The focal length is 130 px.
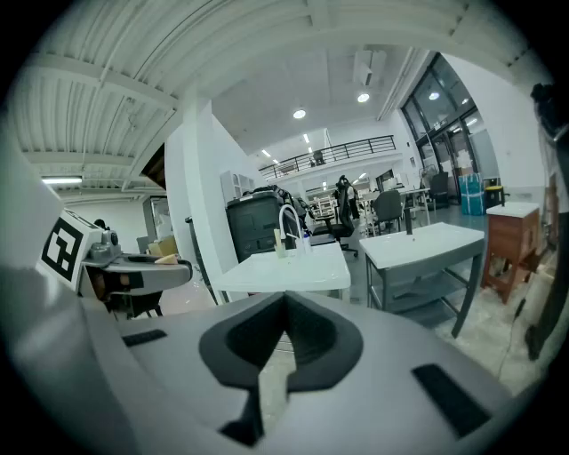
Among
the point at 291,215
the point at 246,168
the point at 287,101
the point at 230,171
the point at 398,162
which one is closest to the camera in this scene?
the point at 291,215

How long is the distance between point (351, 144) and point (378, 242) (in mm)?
6178

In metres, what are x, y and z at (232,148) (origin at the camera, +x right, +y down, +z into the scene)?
(-1.259, -1.847, 2.853)

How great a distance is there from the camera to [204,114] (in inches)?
39.41

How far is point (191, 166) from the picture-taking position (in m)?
0.969

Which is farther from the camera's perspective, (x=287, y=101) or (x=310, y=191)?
(x=310, y=191)

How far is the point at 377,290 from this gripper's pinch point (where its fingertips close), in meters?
0.975

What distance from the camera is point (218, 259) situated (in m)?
0.991

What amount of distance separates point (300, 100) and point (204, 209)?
5664 mm

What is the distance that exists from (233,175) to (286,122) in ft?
14.260

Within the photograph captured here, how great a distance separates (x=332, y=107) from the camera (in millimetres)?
4214

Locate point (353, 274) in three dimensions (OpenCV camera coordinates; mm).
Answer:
(733, 523, 1291)

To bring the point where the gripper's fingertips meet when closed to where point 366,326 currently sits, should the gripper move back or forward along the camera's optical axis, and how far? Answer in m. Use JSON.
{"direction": "back", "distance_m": 0.057}

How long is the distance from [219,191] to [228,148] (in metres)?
2.245

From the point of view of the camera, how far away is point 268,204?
1.214m

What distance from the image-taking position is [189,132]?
37.37 inches

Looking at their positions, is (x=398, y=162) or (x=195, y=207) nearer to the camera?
(x=195, y=207)

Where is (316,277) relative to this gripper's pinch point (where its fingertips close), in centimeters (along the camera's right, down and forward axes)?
(13.6, 16.3, 41.5)

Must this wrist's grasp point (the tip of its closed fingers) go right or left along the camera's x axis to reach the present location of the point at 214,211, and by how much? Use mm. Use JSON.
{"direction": "left", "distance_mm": 583}

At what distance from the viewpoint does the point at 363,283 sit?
3.568ft

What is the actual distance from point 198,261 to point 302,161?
595.3 cm

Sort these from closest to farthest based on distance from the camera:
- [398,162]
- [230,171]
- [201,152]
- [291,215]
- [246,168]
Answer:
[201,152] < [291,215] < [230,171] < [246,168] < [398,162]

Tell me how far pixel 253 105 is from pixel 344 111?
3681mm

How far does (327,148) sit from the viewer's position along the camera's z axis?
17.719 ft

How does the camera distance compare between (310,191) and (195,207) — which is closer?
(195,207)

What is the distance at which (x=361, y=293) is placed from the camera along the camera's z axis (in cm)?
97.3

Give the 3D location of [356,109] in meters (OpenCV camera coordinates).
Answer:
(2.989, -4.853, 4.164)
